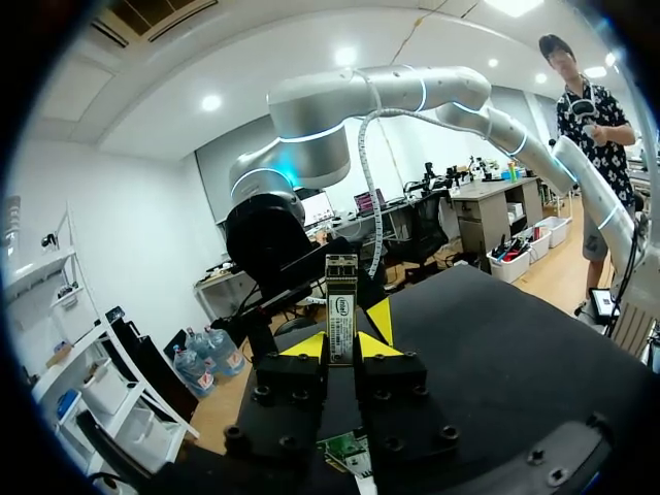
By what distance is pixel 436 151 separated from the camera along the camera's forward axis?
2705 mm

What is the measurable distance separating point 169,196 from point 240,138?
52.07 inches

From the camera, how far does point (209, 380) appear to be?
1385 millimetres

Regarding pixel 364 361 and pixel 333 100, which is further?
pixel 333 100

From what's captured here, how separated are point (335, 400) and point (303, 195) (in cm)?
272.5

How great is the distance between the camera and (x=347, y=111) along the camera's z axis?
0.25 metres

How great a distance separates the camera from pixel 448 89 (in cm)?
28.0

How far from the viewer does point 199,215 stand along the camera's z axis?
2768 millimetres

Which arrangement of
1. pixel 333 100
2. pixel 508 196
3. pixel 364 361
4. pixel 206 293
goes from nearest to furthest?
pixel 364 361, pixel 333 100, pixel 508 196, pixel 206 293

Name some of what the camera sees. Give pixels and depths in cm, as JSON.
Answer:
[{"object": "optical module", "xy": [340, 294], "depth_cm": 11.3}]

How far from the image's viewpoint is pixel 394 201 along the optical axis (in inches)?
103.35

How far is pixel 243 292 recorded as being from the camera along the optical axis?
9.913 feet

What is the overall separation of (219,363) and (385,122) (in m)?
3.48

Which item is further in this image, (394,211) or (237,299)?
(237,299)

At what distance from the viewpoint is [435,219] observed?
1.86 m

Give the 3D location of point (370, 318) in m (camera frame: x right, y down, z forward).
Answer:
(0.024, 0.052, 0.164)

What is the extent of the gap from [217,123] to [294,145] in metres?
2.81

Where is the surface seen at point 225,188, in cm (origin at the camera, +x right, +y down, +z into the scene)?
(-173.6, -96.7, 285.4)
